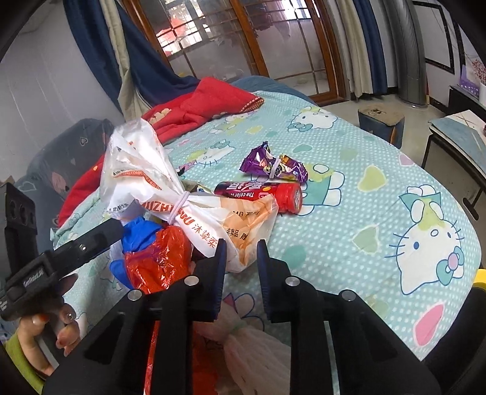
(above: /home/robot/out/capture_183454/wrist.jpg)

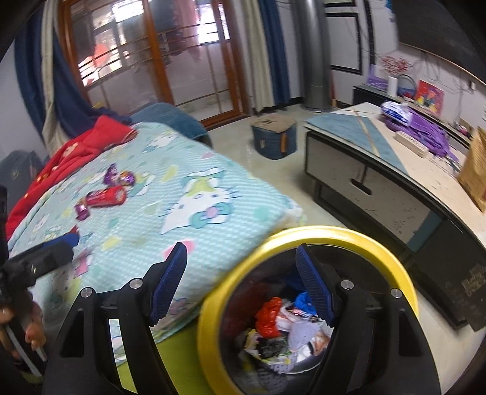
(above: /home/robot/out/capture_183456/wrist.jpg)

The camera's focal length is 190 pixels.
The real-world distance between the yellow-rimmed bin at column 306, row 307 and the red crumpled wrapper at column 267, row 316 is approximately 9.2cm.
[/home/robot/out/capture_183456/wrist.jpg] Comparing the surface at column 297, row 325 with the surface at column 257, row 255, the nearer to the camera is the surface at column 257, row 255.
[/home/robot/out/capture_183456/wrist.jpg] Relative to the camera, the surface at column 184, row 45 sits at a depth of 133.5cm.
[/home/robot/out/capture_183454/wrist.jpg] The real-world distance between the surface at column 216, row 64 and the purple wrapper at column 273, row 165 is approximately 166.8cm.
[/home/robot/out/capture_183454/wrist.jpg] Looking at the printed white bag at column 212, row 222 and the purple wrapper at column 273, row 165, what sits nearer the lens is the printed white bag.
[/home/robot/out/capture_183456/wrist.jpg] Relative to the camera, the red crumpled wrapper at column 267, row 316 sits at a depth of 29.6cm.
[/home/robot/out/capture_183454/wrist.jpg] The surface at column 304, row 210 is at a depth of 18.3cm.
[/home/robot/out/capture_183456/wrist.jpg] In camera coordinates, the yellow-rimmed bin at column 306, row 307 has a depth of 32.3cm.
